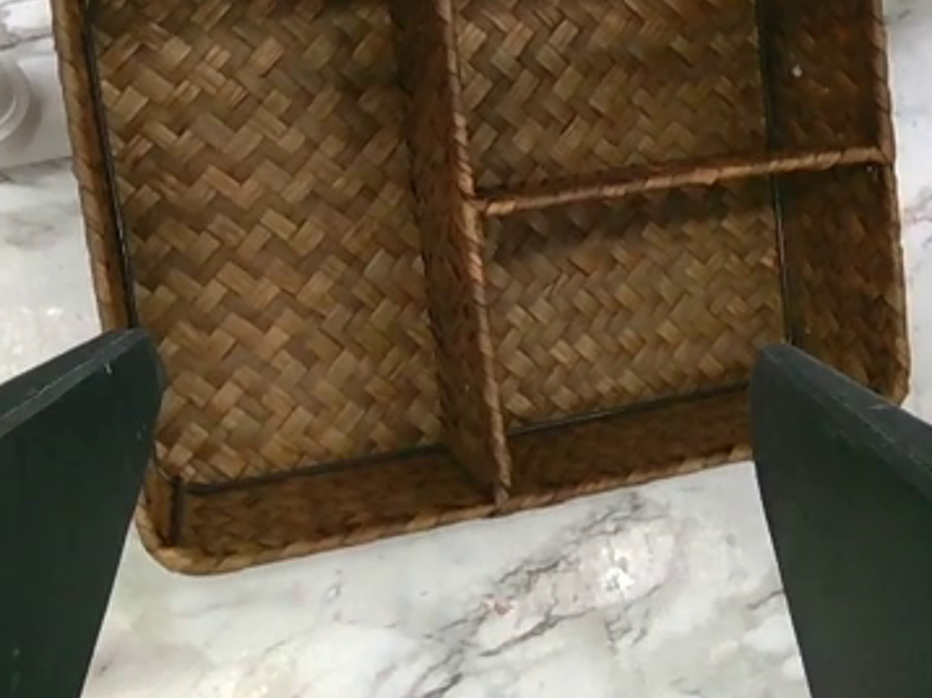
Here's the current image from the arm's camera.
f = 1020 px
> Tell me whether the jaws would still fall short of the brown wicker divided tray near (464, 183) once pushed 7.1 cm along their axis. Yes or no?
Yes
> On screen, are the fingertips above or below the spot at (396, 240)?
Below
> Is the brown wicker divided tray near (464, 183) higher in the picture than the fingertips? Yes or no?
Yes
